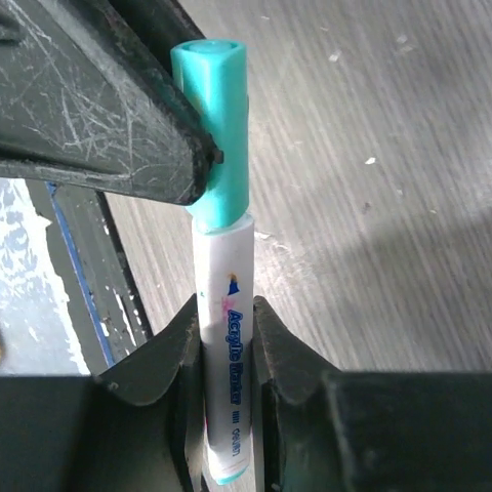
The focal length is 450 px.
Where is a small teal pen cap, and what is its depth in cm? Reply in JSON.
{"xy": [209, 60], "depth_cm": 6.9}
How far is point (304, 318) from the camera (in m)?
0.17
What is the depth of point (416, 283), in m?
0.14
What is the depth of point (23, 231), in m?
0.39
